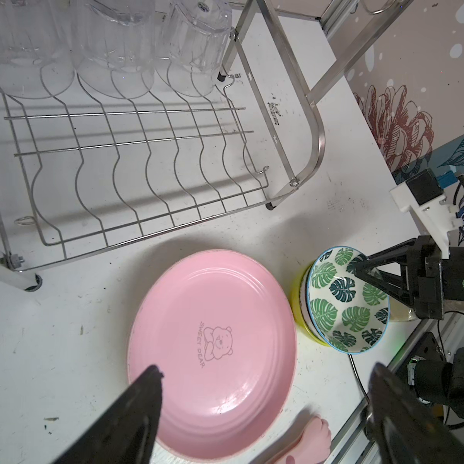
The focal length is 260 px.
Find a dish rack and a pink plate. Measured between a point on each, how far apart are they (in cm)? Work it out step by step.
Dish rack: at (109, 173), depth ≈ 32.0 cm
Pink plate: at (212, 329), depth ≈ 31.0 cm
Gap across the image ≈ 21.8 cm
Depth gap = 32.0 − 31.0 = 1.0 cm
Total distance = √(gap across the image² + depth gap²) = √(21.8² + 1.0²) = 21.8 cm
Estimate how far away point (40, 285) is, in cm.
25.9
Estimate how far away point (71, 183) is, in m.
0.297
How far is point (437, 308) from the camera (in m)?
0.274
